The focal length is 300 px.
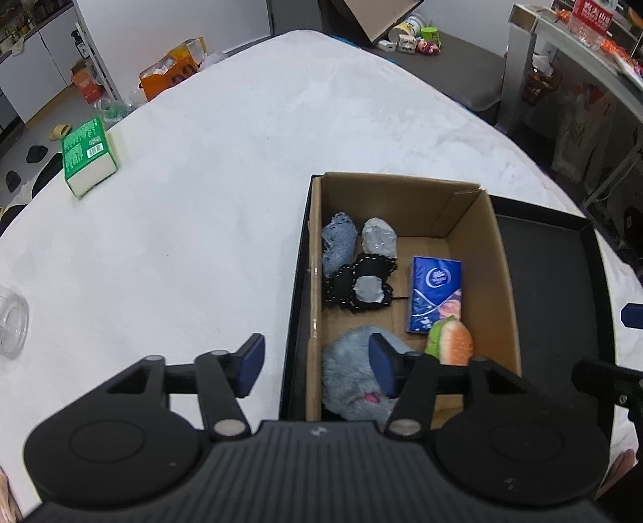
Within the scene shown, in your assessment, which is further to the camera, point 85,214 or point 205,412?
point 85,214

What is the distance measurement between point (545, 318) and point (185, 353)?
41.0cm

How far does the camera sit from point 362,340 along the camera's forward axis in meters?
0.203

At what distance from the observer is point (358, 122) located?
406 mm

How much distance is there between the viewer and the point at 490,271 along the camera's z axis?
8.75 inches

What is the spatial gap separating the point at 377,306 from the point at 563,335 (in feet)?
0.824

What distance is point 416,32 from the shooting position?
580mm

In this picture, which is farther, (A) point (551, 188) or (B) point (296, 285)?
(A) point (551, 188)

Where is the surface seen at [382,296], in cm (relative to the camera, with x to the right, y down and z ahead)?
(5.8, 2.5, 26.6)

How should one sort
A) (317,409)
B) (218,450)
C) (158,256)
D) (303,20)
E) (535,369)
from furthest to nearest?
1. (303,20)
2. (158,256)
3. (535,369)
4. (317,409)
5. (218,450)

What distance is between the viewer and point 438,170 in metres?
0.362

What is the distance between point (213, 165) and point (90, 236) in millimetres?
222

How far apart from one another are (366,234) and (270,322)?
0.126 metres

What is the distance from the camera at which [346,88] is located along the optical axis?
44.5 cm

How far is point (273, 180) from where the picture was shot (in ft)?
1.197

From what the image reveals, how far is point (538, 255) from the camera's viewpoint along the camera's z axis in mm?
310

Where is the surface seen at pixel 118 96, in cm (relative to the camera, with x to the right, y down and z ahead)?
(-97.6, -84.1, 102.3)

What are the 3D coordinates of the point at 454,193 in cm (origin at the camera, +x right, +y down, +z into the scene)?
(12.0, -6.7, 24.0)

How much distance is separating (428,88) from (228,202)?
0.399m

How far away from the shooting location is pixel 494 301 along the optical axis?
0.215 metres

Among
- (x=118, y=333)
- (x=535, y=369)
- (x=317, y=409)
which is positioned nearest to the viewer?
(x=317, y=409)

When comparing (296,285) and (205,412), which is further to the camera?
(296,285)

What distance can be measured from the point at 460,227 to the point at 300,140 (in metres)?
0.249
